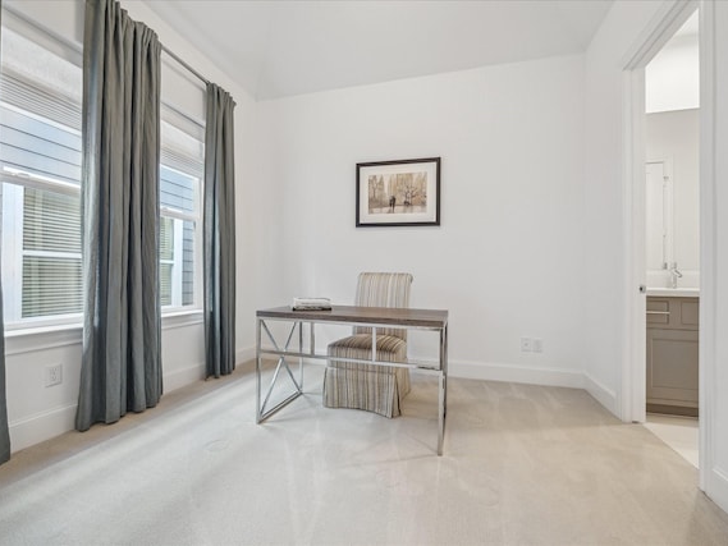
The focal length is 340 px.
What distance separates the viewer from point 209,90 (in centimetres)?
302

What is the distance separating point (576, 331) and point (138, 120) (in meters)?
3.62

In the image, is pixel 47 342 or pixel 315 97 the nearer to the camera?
pixel 47 342

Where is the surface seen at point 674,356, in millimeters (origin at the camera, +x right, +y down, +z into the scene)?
(2230, 594, 2342)

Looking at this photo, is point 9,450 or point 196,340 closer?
point 9,450

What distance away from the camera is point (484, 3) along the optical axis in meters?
2.67

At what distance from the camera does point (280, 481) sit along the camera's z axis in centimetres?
151

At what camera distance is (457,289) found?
3.08m

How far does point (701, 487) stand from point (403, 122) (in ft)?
10.5

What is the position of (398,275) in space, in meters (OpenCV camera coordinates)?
(0.27, 0.02, 2.57)

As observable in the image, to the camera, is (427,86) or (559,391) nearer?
(559,391)

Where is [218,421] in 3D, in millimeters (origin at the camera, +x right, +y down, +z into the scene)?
(-906, 927, 2154)

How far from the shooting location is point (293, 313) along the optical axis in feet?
6.64

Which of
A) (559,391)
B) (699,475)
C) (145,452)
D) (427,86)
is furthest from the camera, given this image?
(427,86)

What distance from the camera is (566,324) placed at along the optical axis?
2.81m

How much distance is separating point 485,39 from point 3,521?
4.04m

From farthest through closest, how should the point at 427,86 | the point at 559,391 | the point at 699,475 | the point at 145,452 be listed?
the point at 427,86
the point at 559,391
the point at 145,452
the point at 699,475

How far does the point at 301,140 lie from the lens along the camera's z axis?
357 cm

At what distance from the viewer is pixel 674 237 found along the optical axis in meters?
2.76

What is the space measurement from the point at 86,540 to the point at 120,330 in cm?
124

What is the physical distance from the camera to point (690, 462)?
5.36 ft

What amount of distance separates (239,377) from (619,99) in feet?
11.8

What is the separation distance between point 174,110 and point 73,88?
765 millimetres
